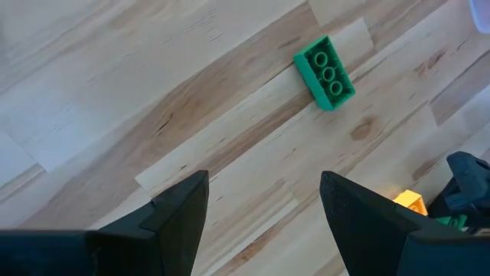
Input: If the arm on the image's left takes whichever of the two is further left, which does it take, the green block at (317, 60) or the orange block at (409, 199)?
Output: the green block
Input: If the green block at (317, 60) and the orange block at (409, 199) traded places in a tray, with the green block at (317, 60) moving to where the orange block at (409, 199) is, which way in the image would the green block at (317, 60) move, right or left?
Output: right
